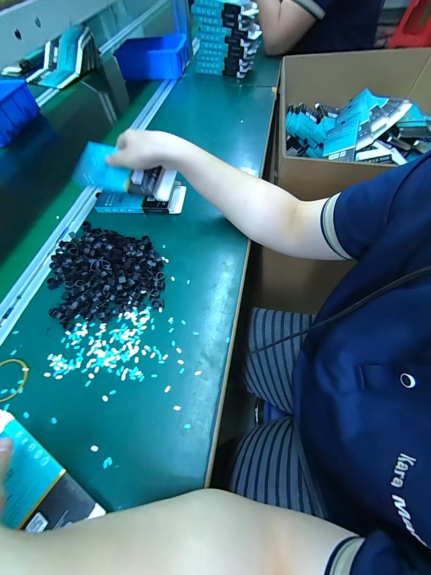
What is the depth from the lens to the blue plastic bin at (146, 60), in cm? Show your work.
Edge pixels: (117, 62), (188, 56)
Real size across the view ≈ 21.8 cm
Apparent size = sqrt((188 - 117)^2 + (62 - 56)^2) = 71 px
Focal length ≈ 220 px
Distance = focal length * real size / apparent size = 220 * 21.8 / 71 = 67.5 cm
